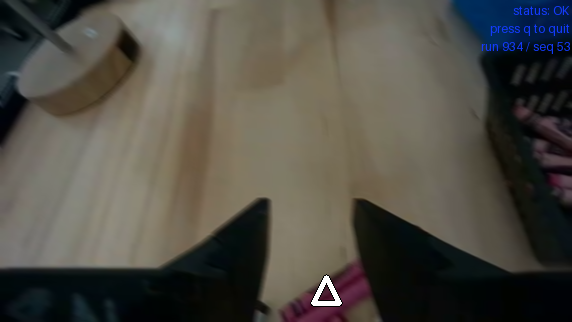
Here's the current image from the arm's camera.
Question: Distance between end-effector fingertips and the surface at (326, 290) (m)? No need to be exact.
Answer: From the fingertips, the distance to the surface at (326, 290) comes to 0.07m.

